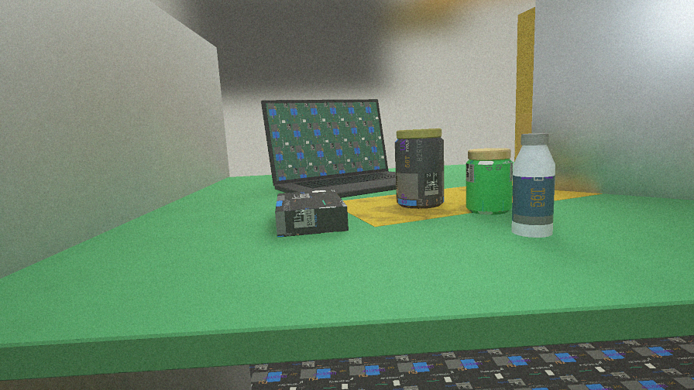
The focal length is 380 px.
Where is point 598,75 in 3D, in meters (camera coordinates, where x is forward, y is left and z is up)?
(0.672, -0.441, 0.210)

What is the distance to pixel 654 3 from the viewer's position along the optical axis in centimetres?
60.4

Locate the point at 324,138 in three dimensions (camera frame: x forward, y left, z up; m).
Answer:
(1.032, 0.062, 0.151)

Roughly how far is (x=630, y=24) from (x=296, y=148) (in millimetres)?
716

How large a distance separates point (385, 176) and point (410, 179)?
0.370 m

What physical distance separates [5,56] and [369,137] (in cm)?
80.7

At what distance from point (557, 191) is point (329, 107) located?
596 millimetres

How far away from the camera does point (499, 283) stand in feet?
1.096

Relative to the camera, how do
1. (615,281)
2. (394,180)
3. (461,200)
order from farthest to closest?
(394,180)
(461,200)
(615,281)

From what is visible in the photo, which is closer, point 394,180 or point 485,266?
point 485,266

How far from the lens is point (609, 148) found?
677mm

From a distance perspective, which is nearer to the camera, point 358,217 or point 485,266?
point 485,266

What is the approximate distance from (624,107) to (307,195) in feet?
1.830

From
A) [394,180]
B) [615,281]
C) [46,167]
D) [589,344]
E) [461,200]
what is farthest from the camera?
[589,344]

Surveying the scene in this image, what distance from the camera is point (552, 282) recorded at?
1.083ft

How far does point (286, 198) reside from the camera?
606 millimetres

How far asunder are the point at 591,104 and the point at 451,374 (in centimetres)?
125.6

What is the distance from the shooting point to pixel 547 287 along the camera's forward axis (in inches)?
12.66

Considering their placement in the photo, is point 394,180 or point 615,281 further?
point 394,180

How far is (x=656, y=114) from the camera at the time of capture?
0.624 m

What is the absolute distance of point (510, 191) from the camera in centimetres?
57.7

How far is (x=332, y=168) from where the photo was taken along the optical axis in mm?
1038

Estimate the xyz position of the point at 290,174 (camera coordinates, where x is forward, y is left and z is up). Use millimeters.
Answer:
(979, 144, 52)
